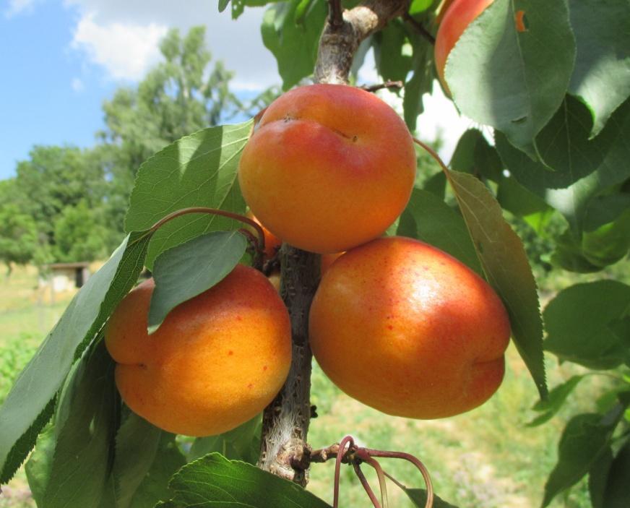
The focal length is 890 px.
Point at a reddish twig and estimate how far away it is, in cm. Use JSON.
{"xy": [222, 214], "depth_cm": 24.8}
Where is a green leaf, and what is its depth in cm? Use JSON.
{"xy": [505, 268], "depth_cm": 24.5}
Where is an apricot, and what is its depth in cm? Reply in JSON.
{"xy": [409, 329], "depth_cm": 22.6}
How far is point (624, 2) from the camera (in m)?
0.225
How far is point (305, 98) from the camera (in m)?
0.232
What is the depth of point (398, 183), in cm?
23.0
